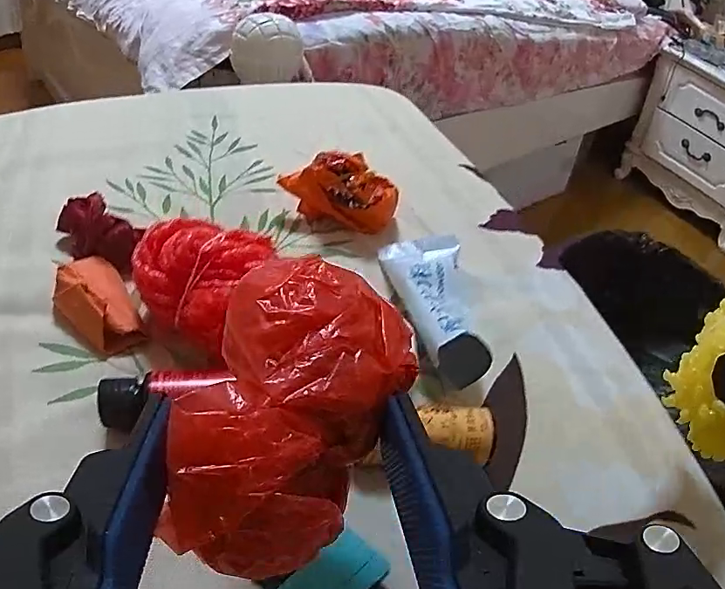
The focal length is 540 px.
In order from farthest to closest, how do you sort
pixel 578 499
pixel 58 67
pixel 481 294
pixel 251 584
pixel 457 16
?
pixel 58 67
pixel 457 16
pixel 481 294
pixel 578 499
pixel 251 584

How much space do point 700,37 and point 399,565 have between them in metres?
2.130

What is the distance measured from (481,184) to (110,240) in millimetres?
252

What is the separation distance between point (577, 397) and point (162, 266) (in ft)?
0.647

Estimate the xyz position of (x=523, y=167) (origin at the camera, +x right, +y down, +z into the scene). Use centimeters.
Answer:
(44.2, -33.5, 139.1)

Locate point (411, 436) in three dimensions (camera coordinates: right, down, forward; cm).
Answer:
(1.0, 2.7, 10.0)

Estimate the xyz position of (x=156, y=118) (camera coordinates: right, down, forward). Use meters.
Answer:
(-0.154, -0.134, 0.372)

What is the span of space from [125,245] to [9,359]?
79 mm

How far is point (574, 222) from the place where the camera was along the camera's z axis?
157.4 centimetres

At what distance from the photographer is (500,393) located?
237 millimetres

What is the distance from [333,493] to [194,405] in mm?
35

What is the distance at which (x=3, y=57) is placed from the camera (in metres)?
2.037

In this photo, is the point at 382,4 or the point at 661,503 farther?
the point at 382,4

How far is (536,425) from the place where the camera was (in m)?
0.227

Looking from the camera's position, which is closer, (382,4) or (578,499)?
(578,499)

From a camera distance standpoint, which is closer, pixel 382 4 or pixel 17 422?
pixel 17 422

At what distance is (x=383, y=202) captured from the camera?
0.286 m

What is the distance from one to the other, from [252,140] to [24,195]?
6.38 inches

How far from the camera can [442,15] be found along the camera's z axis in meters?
0.853

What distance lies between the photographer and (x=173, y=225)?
209 millimetres

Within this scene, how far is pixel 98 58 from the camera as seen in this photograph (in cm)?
94.9

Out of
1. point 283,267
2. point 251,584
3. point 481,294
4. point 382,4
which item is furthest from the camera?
point 382,4

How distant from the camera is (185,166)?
0.327m
